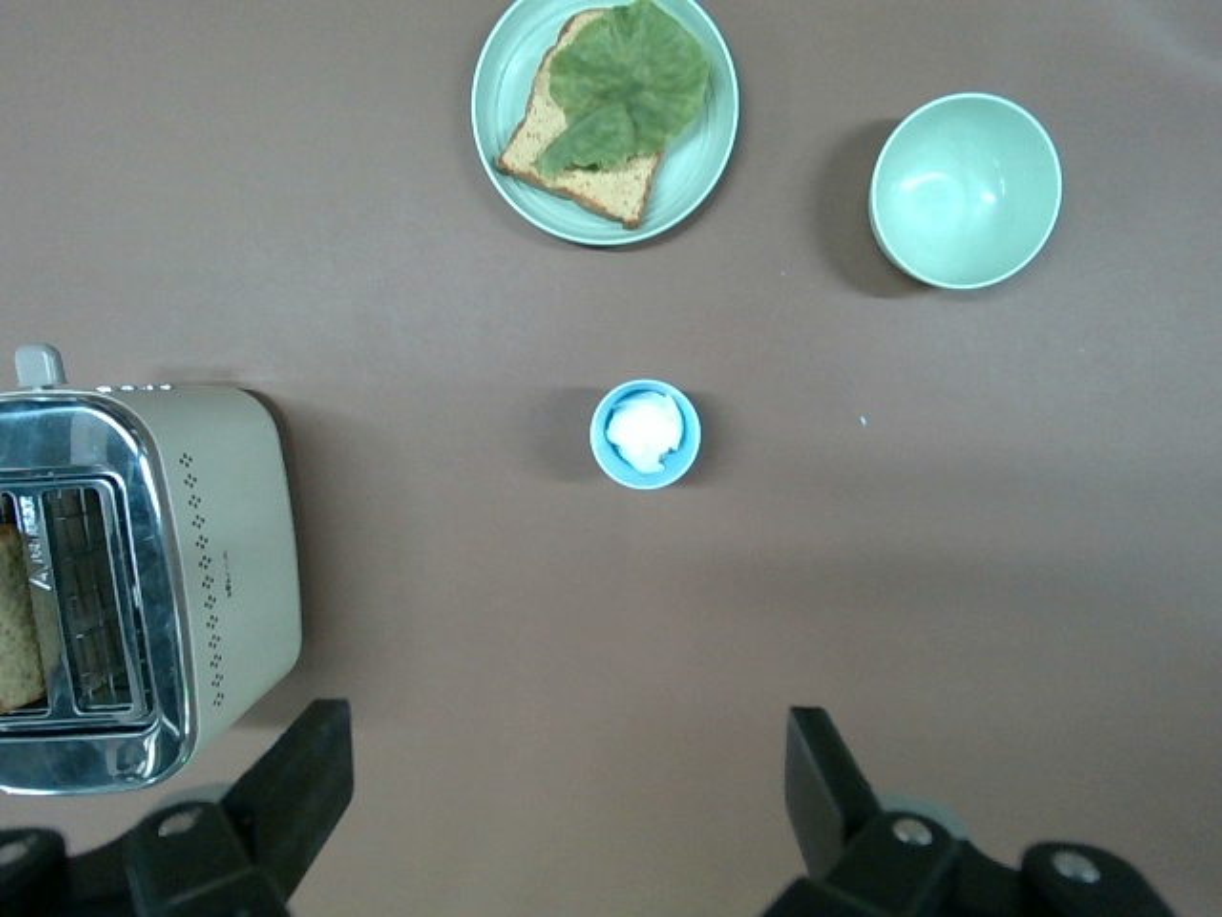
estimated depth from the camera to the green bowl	56.6 cm
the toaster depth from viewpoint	43.7 cm
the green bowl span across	13.4 cm
